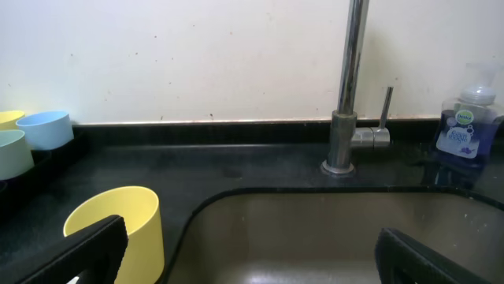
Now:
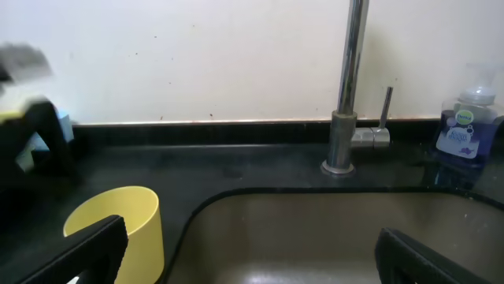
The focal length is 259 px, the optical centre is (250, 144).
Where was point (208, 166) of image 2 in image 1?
[208, 165]
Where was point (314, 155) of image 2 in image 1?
[314, 155]
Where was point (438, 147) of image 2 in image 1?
[438, 147]
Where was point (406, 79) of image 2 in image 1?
[406, 79]
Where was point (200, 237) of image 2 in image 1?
[200, 236]
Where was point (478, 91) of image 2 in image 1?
[478, 91]
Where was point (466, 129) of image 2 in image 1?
[466, 129]
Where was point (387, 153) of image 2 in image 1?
[387, 153]
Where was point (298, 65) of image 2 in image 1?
[298, 65]
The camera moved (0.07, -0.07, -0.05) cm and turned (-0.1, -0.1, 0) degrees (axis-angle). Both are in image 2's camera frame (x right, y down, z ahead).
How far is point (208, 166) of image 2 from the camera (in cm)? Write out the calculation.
Same point in image 1: (208, 165)
Lens distortion: small
Corrected for the turn = (208, 165) rotated by (0.1, 0.1, 0) degrees = (208, 165)
Shift in y = 165 − 166 = -1 px, too small to triangulate
Depth ≈ 43.9 cm
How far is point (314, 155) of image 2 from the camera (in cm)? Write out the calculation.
Same point in image 1: (314, 155)
Lens distortion: small
Corrected for the turn = (314, 155) rotated by (0.1, 0.1, 0) degrees = (314, 155)
Shift in x = 314 − 314 = 0 px, too small to triangulate
Depth ≈ 45.1 cm
